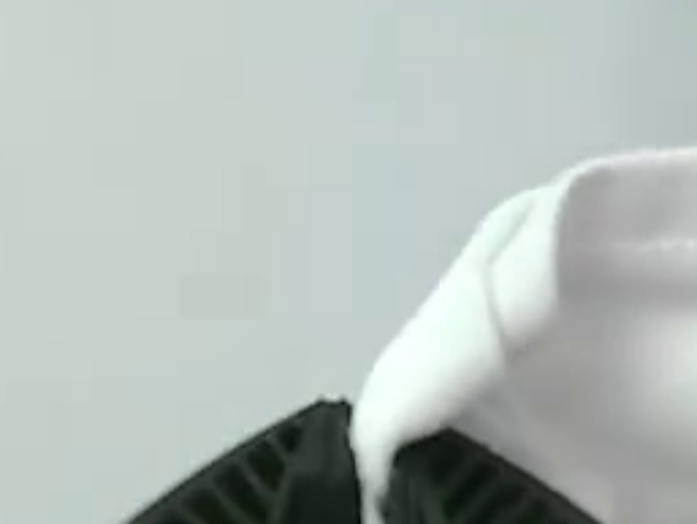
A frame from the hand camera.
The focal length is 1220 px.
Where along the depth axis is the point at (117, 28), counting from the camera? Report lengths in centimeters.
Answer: It's 53.1 cm away.
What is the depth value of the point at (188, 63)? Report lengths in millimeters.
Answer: 542 mm, roughly.
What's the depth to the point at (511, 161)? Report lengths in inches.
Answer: Around 23.3 in.
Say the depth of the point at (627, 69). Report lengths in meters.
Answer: Roughly 0.587 m from the viewpoint.
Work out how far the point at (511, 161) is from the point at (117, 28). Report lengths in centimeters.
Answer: Looks like 19.5 cm.
